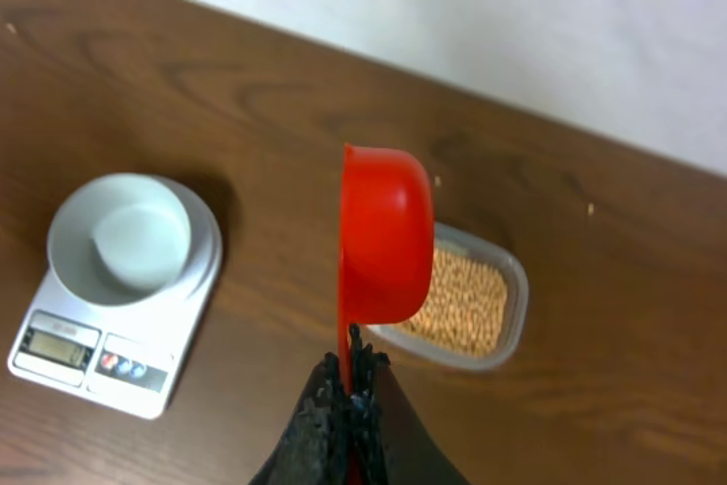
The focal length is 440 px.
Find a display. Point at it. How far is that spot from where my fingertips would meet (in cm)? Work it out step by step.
Where the fingertips would meet: pixel (339, 400), depth: about 9.5 cm
Display: pixel (53, 348), depth: about 41.2 cm
Forward = object depth - fingertip depth = 41.2 - 9.5 = 31.7 cm
Right of the fingertips: about -27.3 cm
Down from the fingertips: about 6.8 cm
Straight-line distance = sqrt(forward^2 + right^2 + down^2) = sqrt(31.7^2 + (-27.3)^2 + 6.8^2) = 42.4 cm
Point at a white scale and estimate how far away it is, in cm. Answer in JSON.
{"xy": [104, 352], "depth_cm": 41.4}
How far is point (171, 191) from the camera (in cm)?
39.5
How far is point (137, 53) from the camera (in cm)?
52.0
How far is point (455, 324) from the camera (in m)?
0.418
